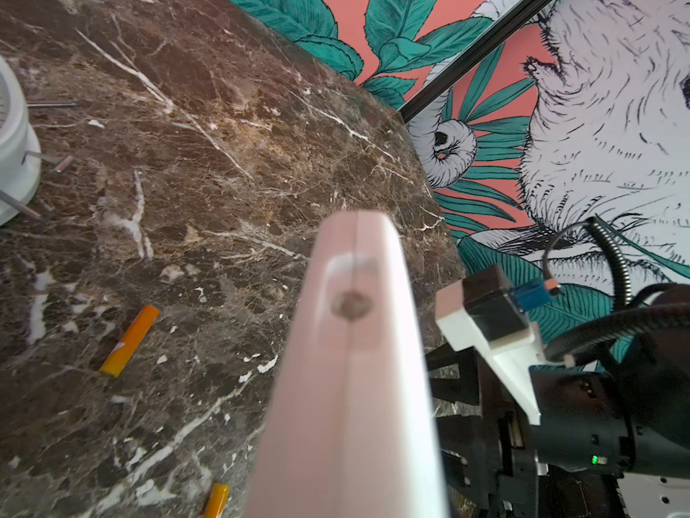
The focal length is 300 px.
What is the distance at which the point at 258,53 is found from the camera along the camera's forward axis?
16.58 inches

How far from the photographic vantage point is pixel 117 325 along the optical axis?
0.659 ft

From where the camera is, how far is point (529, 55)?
2.103ft

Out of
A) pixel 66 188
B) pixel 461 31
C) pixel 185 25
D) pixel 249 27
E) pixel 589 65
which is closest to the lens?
pixel 66 188

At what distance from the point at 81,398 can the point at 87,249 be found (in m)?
0.09

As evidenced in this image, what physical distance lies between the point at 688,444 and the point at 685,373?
0.159 feet

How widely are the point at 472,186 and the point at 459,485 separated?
2.180 feet

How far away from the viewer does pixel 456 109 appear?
29.76 inches

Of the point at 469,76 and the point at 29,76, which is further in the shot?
the point at 469,76

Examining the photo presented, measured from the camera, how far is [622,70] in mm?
538

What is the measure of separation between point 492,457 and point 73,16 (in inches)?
17.45

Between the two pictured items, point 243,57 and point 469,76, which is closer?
point 243,57

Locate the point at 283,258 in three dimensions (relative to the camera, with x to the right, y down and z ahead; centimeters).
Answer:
(-6.4, -0.1, 31.5)

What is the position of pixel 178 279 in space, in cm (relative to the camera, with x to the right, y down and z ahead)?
(-12.7, 1.4, 23.6)

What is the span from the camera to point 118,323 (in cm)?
20.1

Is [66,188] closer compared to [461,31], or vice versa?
[66,188]

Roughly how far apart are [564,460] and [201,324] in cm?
23.3

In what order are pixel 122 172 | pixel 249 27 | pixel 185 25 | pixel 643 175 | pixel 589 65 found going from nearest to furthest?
pixel 122 172 → pixel 185 25 → pixel 249 27 → pixel 643 175 → pixel 589 65

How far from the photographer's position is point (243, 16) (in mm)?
431

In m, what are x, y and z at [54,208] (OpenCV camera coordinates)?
(-0.185, -0.030, 0.200)

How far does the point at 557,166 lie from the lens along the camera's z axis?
615 mm

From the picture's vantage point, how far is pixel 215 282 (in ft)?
0.84

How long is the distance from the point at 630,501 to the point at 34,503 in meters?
0.49
